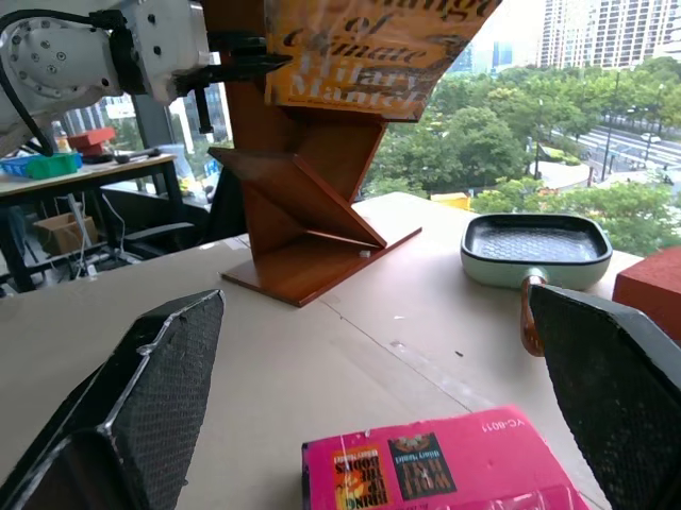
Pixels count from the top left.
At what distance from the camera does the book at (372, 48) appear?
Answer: 37.1 centimetres.
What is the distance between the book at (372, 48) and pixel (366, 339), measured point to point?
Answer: 26.7 centimetres.
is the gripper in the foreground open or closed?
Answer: it's open, with its two black fingers wide apart.
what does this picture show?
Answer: a robot gripper's view of a table by a window, with a wooden stand, a green pan, a pink item and another robot arm holding something orange.
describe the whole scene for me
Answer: a pale tabletop by a big window holds a brown wooden stand, a green pan with a wooden handle, a red block and a bright pink item at the front. a white robot arm at the upper left is gripping an orange printed item near the top of the stand, and two black gripper fingers show in the foreground. outside there are trees, a road and tall buildings, and there's another desk with stuff on it at the left.
